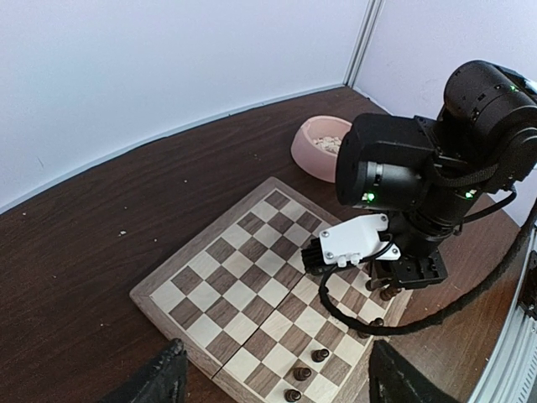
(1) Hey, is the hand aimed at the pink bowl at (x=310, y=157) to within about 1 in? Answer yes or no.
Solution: No.
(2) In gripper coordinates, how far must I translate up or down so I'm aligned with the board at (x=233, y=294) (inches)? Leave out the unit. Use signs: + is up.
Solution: -5.6
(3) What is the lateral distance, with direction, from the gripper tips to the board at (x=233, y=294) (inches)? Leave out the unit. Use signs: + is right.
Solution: -2.1
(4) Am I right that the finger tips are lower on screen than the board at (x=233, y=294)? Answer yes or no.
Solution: Yes.
